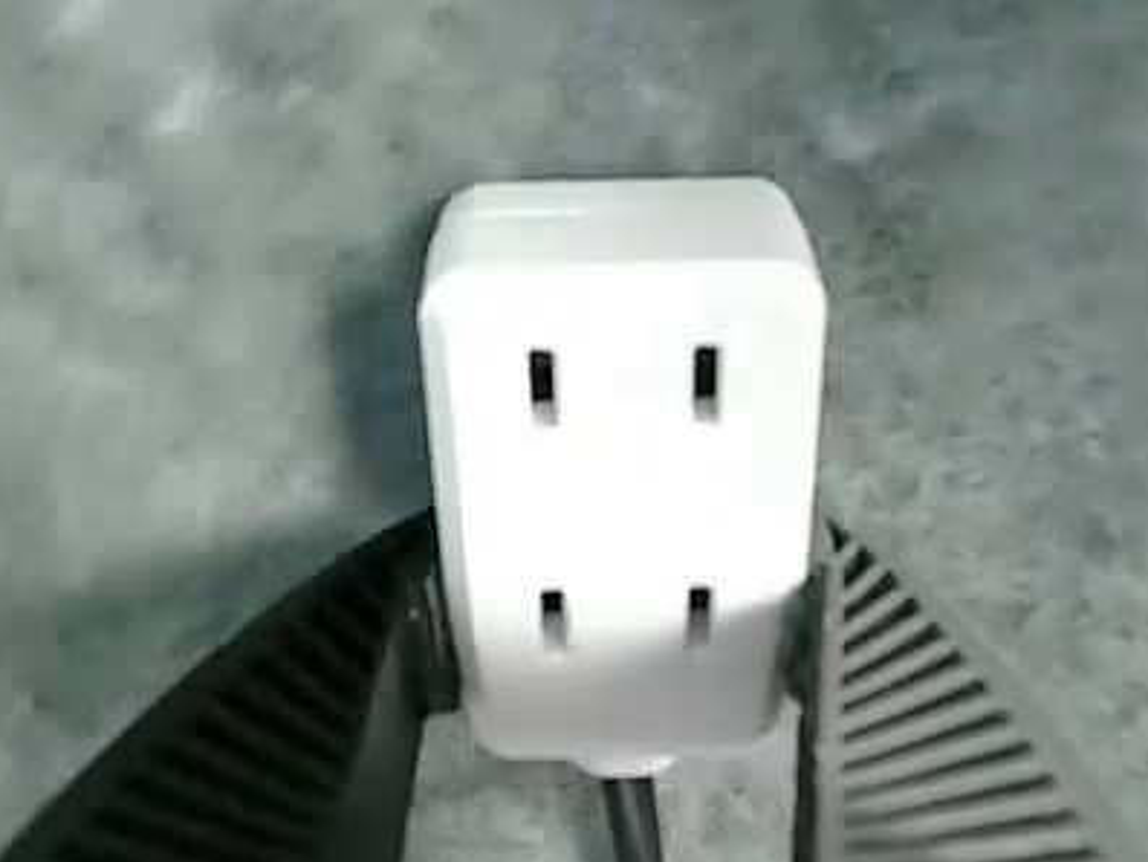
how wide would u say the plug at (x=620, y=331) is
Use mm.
31 millimetres

